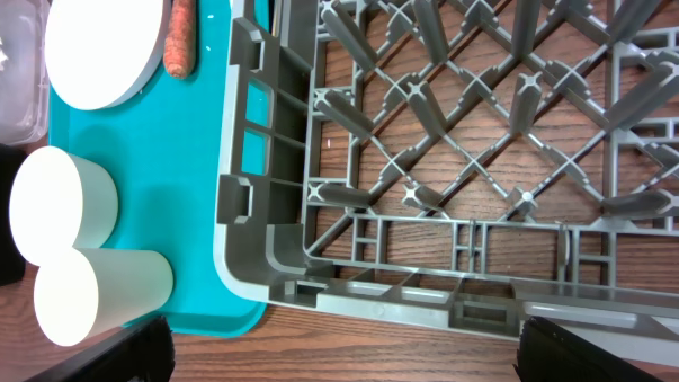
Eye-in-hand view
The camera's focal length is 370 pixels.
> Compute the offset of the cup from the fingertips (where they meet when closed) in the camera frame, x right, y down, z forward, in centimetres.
(-18.8, 3.7, 17.8)
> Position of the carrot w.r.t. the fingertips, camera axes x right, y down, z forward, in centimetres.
(-15.1, -18.4, 24.1)
